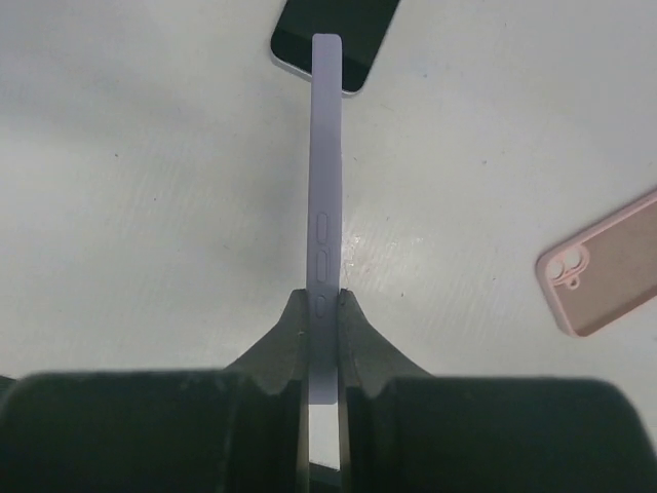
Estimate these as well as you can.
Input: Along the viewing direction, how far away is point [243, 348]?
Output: 0.289 m
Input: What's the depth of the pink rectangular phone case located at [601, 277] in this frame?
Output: 0.319 m
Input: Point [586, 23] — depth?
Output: 0.302 m
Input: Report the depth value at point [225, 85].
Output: 0.272 m
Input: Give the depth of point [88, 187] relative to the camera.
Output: 0.266 m
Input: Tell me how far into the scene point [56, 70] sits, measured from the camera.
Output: 0.258 m
